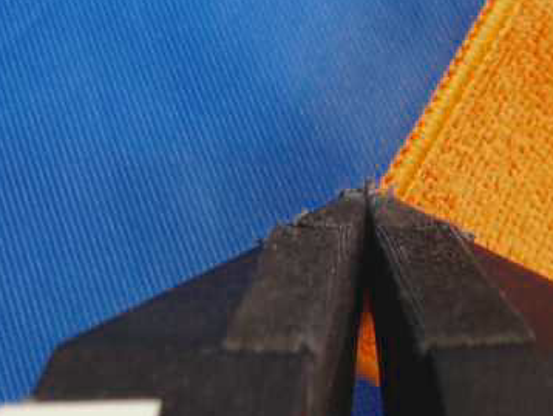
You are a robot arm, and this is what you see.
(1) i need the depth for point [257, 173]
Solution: about 200 mm
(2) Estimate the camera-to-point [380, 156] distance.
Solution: about 198 mm
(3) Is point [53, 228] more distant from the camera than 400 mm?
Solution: no
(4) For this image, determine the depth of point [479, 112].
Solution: about 195 mm
